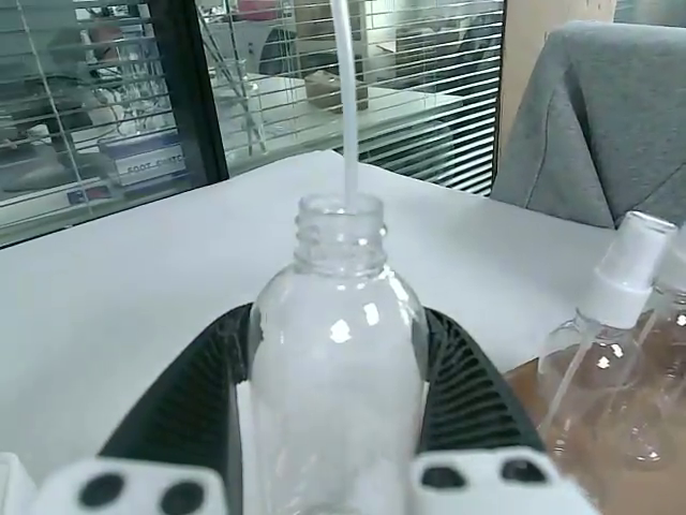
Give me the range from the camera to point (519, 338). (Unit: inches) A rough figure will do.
about 16 in
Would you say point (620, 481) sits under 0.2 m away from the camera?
nope
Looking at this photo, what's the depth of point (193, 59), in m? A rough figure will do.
about 0.83 m
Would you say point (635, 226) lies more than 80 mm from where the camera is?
yep
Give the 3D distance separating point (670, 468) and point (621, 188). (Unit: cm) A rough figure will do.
about 31 cm
